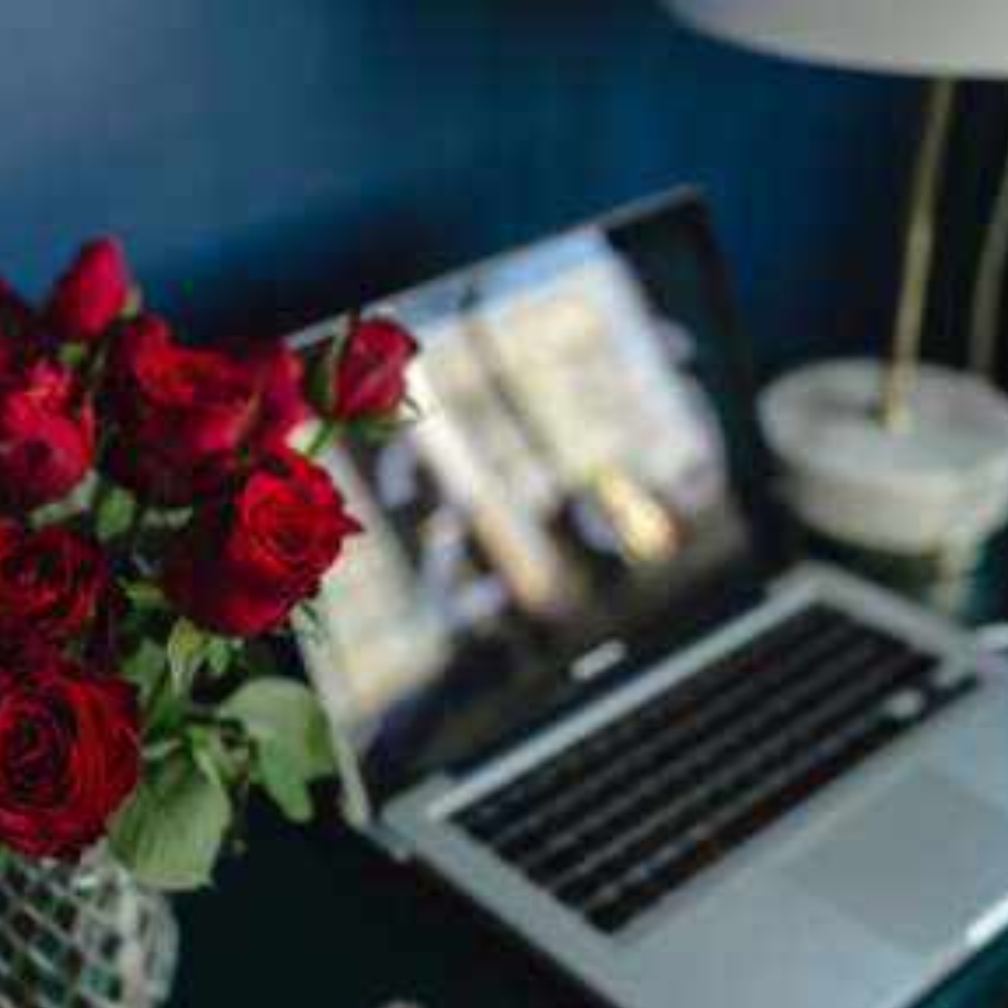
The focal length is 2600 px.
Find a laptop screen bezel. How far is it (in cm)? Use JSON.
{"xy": [712, 369], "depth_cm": 123.6}
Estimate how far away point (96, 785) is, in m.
0.84
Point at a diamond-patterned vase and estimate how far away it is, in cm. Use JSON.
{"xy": [64, 974], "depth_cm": 97.6}
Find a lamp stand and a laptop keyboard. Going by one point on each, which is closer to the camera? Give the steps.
Lamp stand: at (901, 418), depth ≈ 131.1 cm
Laptop keyboard: at (708, 764), depth ≈ 113.3 cm
Depths: 113.3 < 131.1
Answer: laptop keyboard
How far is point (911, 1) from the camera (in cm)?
105.3
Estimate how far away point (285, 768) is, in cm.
96.3
